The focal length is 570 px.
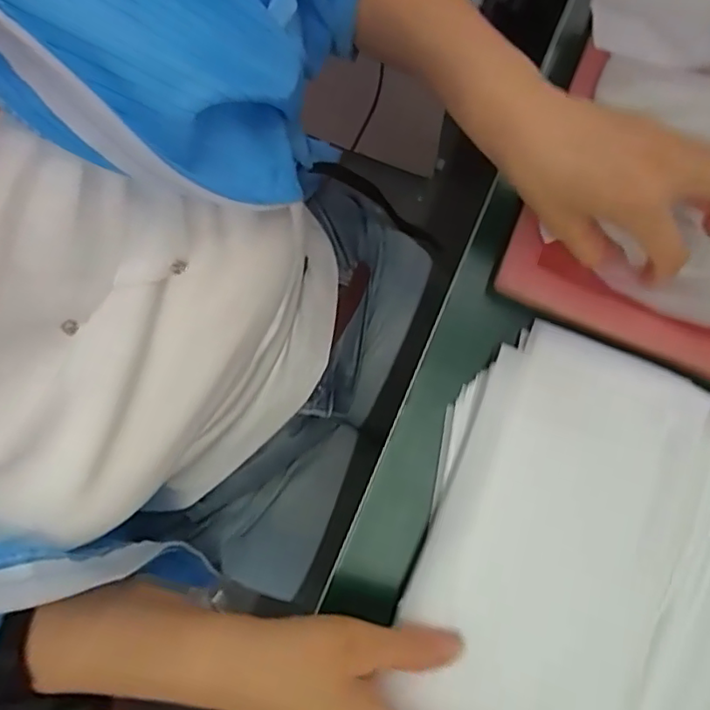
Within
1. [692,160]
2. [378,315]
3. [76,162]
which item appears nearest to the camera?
[76,162]

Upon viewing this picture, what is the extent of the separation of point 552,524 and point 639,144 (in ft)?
0.759

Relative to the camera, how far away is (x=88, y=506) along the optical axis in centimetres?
28.9

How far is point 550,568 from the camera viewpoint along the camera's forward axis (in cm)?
35.3

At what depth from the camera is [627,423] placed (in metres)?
0.342

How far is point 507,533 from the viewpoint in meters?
0.362

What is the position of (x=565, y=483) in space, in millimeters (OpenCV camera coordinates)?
(135, 78, 357)

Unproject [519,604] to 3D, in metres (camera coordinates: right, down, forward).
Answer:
(0.101, 0.146, 0.350)

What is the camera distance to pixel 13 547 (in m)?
0.267

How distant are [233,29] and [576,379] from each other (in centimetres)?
27.3

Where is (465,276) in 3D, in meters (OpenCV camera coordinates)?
(0.106, -0.076, 0.514)

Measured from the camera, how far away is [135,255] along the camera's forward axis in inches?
8.93

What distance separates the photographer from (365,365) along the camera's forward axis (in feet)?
1.723

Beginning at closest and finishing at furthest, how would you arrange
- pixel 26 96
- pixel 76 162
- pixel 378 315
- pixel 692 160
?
pixel 26 96, pixel 76 162, pixel 692 160, pixel 378 315

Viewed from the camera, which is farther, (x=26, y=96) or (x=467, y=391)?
(x=467, y=391)

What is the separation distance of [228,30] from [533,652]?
0.354 m

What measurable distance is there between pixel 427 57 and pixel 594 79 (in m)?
0.117

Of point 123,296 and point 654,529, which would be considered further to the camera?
point 654,529

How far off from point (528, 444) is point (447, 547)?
0.081 metres

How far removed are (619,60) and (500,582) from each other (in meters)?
0.330

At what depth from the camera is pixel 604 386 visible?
34.6 cm

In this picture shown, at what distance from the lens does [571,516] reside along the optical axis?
355 millimetres

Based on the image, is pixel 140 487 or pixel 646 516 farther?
pixel 646 516
